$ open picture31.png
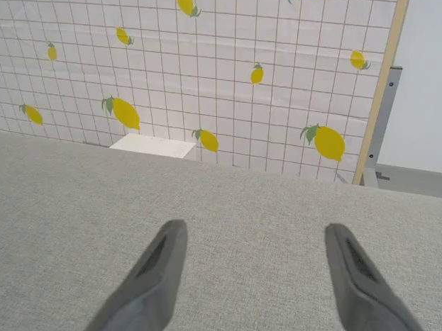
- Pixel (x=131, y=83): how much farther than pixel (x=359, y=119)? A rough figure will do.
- About 15 cm
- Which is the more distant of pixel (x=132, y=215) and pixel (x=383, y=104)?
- Pixel (x=383, y=104)
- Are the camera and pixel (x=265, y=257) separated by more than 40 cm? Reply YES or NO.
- NO
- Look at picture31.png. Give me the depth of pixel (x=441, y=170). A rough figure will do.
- About 99 cm
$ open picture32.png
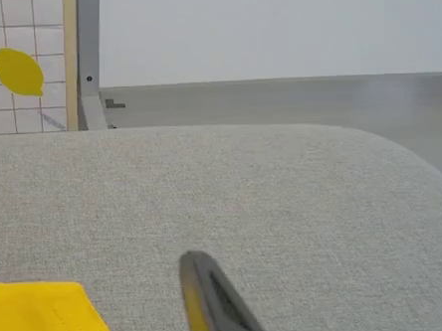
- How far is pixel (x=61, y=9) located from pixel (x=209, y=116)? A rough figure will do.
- About 45 cm
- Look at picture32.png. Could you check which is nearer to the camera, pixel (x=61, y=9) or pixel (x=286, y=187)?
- Pixel (x=286, y=187)
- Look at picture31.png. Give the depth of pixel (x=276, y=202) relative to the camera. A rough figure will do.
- About 38 cm
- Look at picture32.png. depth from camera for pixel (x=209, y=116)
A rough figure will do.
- About 113 cm
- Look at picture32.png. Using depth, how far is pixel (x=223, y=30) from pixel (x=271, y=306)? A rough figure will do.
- About 84 cm
